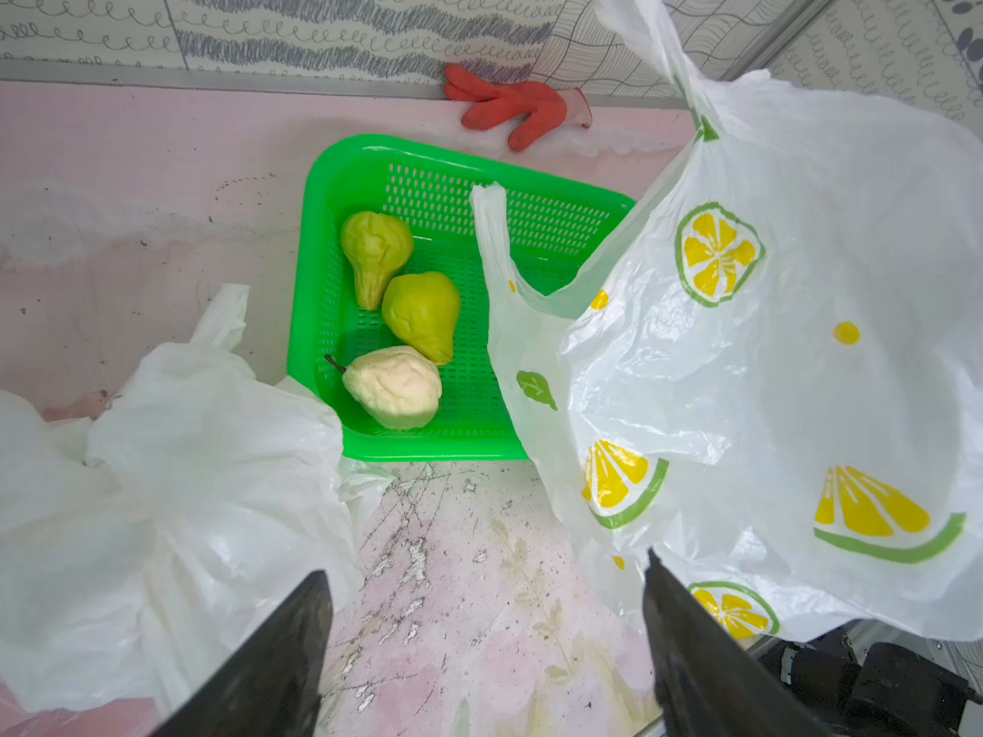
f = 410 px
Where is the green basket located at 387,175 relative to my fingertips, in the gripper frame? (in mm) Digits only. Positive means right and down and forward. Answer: (-93, -56, 356)
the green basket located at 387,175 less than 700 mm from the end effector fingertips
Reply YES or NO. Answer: YES
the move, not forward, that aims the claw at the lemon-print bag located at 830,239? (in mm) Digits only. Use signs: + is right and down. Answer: (175, -44)
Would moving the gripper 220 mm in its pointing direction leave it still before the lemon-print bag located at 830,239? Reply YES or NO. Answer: NO
